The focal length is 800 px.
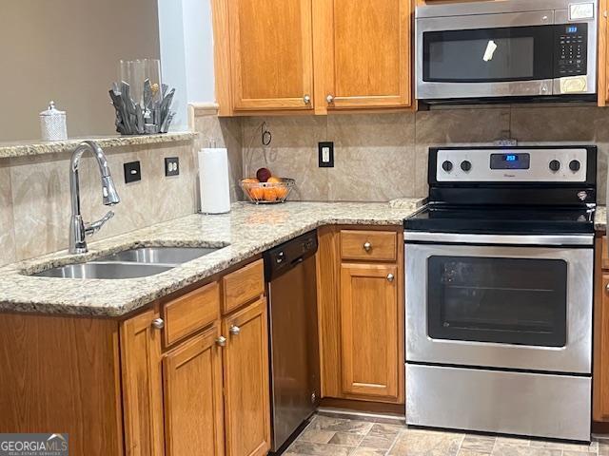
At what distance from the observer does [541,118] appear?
3.64 meters

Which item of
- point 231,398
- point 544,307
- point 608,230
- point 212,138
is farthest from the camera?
point 212,138

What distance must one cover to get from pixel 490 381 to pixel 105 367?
181cm

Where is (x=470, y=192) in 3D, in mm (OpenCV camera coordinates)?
(754, -162, 3656)

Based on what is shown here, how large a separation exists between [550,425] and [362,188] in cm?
142

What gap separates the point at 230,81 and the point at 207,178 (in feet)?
1.75

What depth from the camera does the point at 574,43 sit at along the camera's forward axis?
3219 mm

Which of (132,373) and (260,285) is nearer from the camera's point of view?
(132,373)

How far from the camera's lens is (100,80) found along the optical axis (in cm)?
454

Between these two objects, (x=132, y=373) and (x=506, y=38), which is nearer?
(x=132, y=373)

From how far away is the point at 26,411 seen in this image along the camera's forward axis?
2.15 meters

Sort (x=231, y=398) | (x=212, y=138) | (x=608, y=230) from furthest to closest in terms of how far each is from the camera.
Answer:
1. (x=212, y=138)
2. (x=231, y=398)
3. (x=608, y=230)

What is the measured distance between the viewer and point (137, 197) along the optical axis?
324 cm

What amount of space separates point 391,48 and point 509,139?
0.69 m

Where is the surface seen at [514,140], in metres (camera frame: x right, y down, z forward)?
(0.96, -0.40, 3.67)

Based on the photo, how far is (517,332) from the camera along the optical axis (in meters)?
3.24

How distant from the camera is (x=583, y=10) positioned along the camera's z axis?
3.19m

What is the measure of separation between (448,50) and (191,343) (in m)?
1.77

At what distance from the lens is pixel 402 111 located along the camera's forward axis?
146 inches

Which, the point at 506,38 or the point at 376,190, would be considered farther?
the point at 376,190

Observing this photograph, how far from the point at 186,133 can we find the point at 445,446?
1725mm

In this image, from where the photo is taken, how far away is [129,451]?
2.09 meters

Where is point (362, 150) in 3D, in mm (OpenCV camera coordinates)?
(283, -381, 3953)
